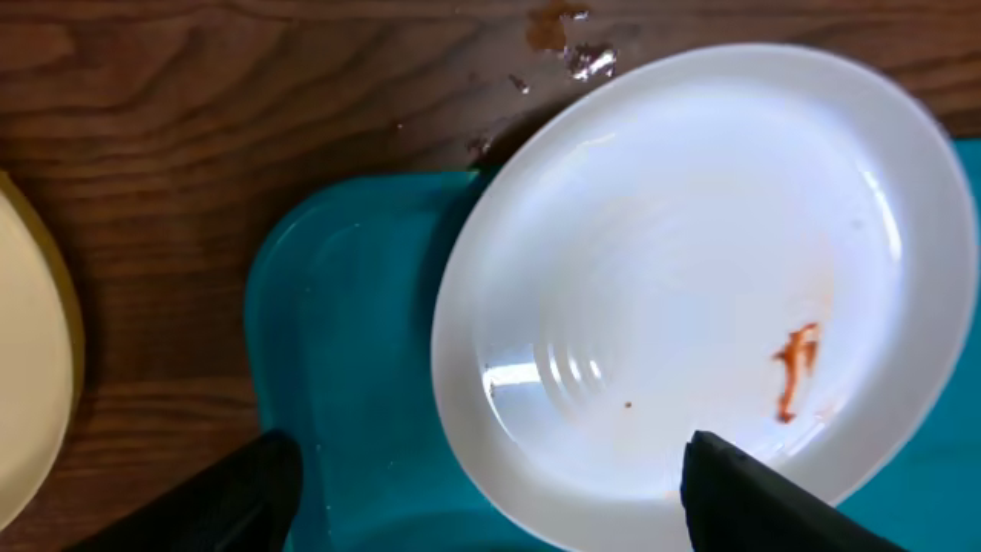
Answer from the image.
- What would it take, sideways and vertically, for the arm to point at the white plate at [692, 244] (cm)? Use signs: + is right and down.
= (7.5, -0.1)
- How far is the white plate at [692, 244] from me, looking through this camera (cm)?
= 18.6
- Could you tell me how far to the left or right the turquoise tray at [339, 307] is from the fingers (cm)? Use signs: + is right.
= -5.6
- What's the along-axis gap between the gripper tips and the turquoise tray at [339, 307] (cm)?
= 8.9
